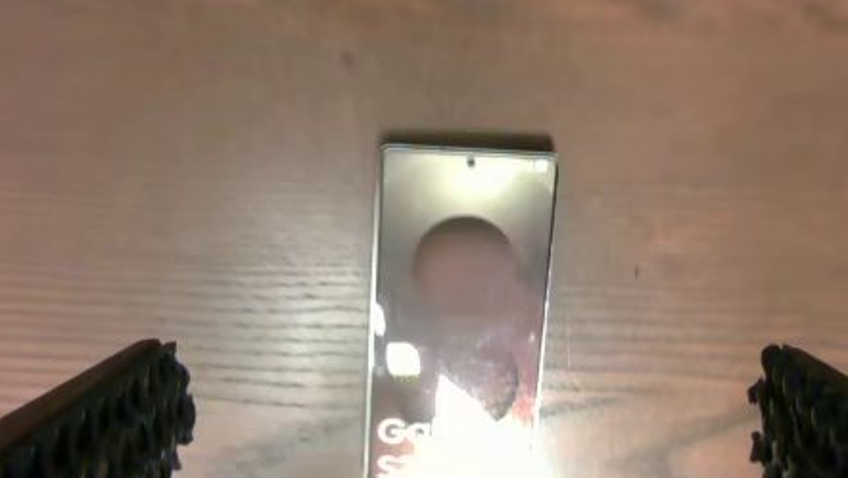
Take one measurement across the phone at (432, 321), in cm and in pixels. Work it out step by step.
Physical size ≈ 7.7 cm
Opposite edges: (371, 318), (544, 327)
Size in pixels = √((544 - 371)² + (327 - 318)²) = 173 px
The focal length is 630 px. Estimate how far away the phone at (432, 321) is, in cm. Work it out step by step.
Depth = focal length × physical size / size in pixels = 630 × 7.7 / 173 = 28.0 cm
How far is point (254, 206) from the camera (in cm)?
26.3
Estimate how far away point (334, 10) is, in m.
0.255
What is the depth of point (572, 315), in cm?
29.3
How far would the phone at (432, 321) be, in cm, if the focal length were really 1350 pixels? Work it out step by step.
Depth = focal length × physical size / size in pixels = 1350 × 7.7 / 173 = 60.1 cm
